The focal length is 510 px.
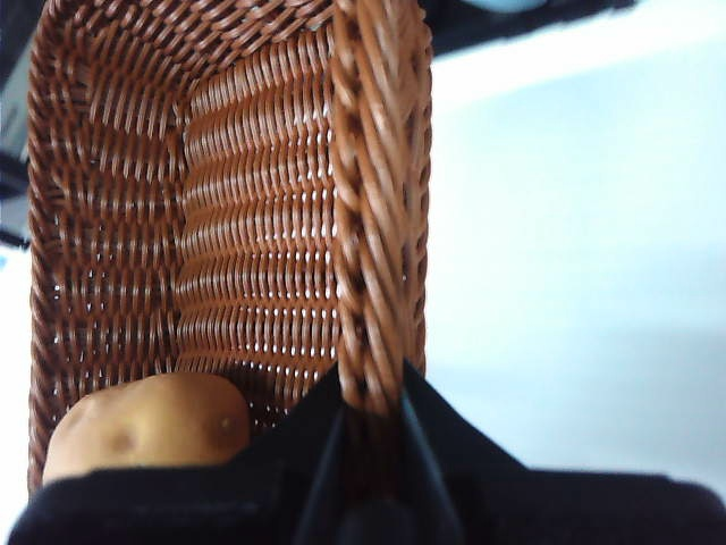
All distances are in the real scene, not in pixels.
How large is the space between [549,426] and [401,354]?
0.689 ft

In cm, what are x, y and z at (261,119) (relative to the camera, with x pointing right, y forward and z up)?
(-4.7, 21.7, 6.4)

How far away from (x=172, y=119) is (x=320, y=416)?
0.205m

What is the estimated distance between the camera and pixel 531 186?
1.152 ft

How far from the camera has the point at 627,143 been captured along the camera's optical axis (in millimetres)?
323

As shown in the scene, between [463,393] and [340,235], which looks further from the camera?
[463,393]

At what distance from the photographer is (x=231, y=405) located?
191mm

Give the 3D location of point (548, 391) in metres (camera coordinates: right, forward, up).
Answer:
(0.101, 0.294, -0.069)

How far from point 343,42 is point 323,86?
8.6 cm

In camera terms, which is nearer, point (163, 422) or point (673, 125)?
point (163, 422)

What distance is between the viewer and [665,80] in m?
0.325

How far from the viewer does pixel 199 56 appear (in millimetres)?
233

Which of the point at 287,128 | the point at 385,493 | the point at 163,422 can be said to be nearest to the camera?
the point at 385,493

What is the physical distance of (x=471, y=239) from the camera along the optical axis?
36.3 centimetres

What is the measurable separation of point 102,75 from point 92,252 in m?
0.080

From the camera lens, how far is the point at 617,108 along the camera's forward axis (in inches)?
13.27

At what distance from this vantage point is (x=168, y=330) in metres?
0.249

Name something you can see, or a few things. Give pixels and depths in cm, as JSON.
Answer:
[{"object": "tan potato", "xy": [149, 425], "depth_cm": 16.9}]
